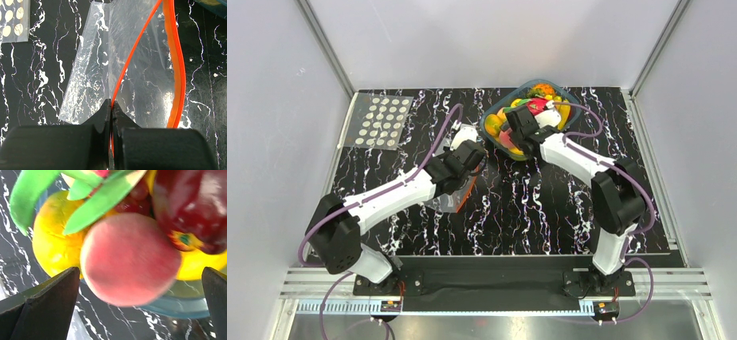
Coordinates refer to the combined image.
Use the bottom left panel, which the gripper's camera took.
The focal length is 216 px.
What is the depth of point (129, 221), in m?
0.155
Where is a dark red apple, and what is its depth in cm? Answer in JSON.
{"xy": [217, 183], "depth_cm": 11.0}
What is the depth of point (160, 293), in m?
0.160
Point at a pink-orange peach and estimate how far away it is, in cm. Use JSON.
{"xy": [130, 260], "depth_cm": 14.6}
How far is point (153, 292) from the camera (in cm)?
15.4
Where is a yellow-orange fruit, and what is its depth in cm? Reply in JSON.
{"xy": [55, 243], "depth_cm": 17.8}
